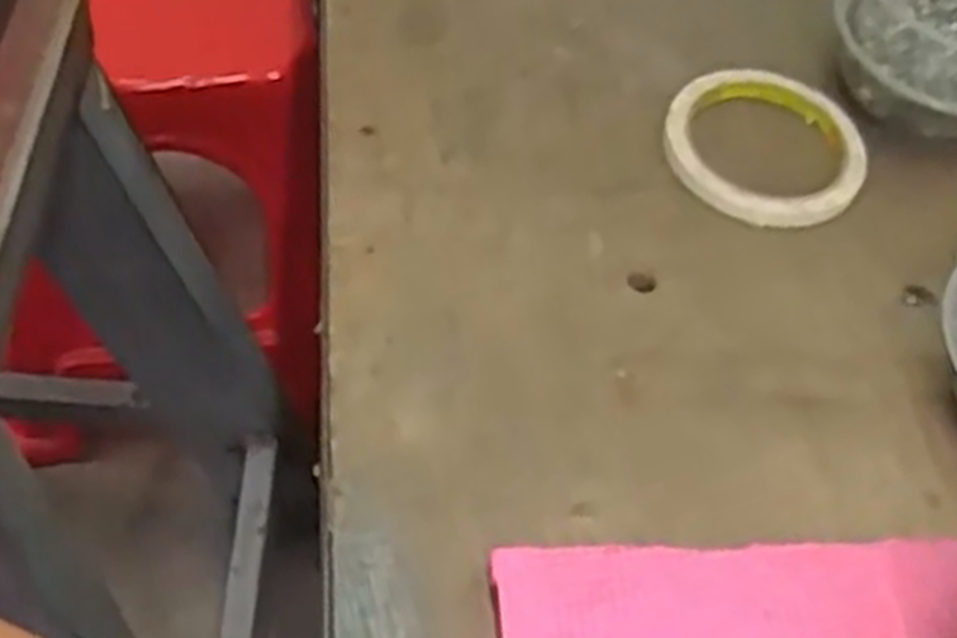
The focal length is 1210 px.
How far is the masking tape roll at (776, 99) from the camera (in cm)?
59.3
